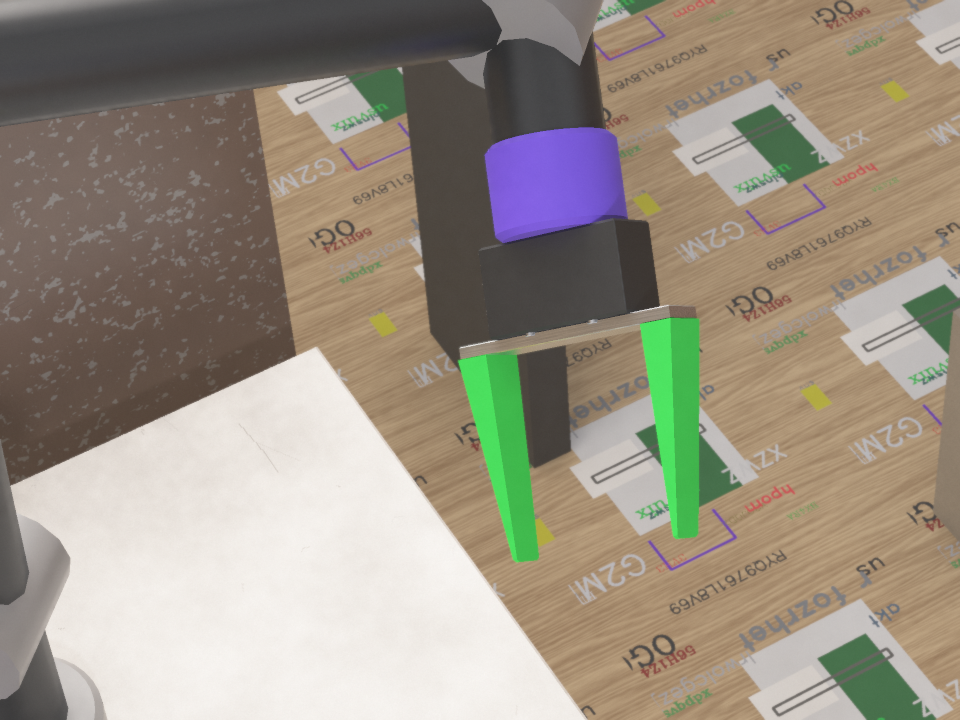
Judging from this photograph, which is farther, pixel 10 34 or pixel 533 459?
pixel 533 459

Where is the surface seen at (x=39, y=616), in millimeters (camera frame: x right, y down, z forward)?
(-221, 129, 1415)

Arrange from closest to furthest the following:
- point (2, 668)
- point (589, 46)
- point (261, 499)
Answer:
point (589, 46), point (2, 668), point (261, 499)

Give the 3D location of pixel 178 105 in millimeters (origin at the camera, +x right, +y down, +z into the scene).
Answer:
(-174, -146, 1621)

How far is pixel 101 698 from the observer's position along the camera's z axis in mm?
1515

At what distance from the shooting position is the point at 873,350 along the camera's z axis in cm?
286.2

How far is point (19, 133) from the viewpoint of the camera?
157.3 cm

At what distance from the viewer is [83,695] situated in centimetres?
151.3

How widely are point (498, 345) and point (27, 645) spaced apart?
0.30 m

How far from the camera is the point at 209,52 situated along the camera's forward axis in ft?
3.91

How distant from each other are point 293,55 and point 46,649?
0.40 meters

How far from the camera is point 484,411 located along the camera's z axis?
4.206 feet

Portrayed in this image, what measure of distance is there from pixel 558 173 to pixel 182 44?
0.582ft

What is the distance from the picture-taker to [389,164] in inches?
121.25

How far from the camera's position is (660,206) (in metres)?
3.01

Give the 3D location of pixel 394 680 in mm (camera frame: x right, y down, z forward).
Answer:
(-47, 176, 1550)

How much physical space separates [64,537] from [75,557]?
0.02m

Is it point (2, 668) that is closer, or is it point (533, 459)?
point (2, 668)

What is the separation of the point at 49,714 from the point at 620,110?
1743 mm

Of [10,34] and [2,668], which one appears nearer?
[10,34]

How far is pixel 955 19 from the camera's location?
3.18 meters

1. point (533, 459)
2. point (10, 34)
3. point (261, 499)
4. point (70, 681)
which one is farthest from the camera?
point (533, 459)

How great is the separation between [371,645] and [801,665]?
111.2 centimetres
